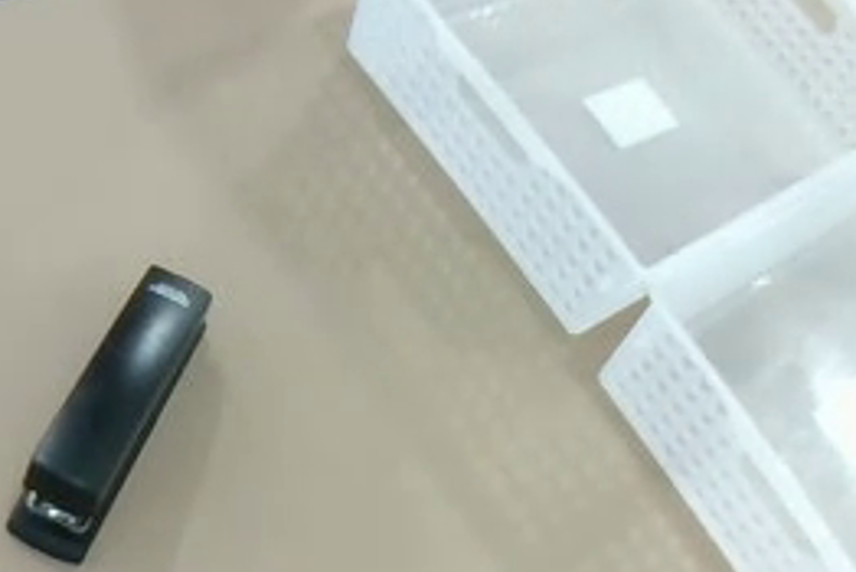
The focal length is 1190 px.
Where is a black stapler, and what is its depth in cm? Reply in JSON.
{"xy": [76, 475], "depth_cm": 40.3}
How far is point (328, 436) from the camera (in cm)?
49.5
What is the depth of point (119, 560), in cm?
45.1
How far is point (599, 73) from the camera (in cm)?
63.4
